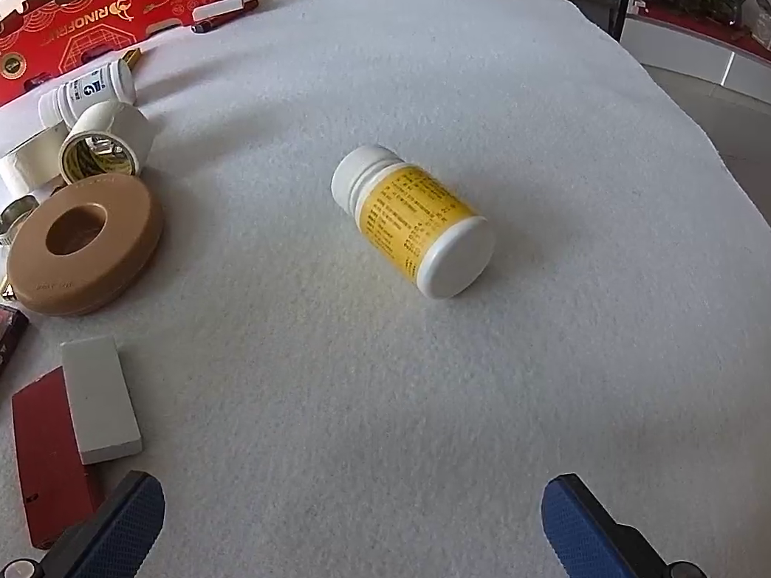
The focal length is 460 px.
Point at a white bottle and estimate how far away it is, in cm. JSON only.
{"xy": [425, 231], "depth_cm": 14.1}
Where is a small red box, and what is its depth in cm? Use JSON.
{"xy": [122, 1], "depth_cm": 30.7}
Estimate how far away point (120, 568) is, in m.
0.08
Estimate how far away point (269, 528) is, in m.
0.13
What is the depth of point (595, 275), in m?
0.17
